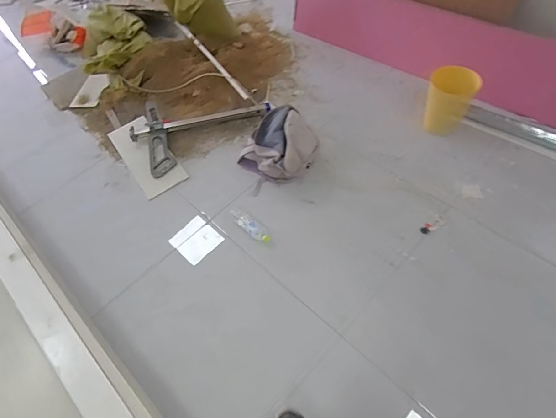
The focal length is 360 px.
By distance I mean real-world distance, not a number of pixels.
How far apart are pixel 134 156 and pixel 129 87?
1.388 ft

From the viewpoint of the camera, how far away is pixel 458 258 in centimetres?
145.7

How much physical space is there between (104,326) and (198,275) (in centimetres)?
38.1

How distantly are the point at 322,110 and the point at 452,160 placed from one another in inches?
26.02

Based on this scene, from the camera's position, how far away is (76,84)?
201.8 centimetres

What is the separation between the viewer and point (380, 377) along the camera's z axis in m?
1.229

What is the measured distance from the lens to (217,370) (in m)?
1.308

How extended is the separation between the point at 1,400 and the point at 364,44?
2.354 meters

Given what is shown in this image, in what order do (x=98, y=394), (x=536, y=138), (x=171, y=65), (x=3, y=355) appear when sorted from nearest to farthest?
1. (x=98, y=394)
2. (x=3, y=355)
3. (x=536, y=138)
4. (x=171, y=65)

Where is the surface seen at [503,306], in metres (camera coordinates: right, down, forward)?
(0.858, 0.370, 1.366)

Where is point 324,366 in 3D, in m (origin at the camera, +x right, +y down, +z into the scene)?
(0.164, 0.554, 1.269)

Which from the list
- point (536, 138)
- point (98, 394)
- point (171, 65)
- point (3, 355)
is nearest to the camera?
point (98, 394)

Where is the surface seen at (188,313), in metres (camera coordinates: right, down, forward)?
(-0.348, 0.405, 1.401)

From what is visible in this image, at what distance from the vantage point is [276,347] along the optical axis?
1.342 metres

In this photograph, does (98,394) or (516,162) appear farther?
(516,162)

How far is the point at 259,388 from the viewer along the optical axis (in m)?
1.281

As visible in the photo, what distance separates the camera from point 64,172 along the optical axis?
76.73 inches

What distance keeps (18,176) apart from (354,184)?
1.633m

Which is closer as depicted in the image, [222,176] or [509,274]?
[509,274]

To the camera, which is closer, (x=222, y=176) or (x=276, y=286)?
(x=276, y=286)

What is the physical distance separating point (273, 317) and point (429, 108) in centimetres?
115.7

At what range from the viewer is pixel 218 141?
180.8cm

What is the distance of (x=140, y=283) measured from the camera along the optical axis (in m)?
1.403
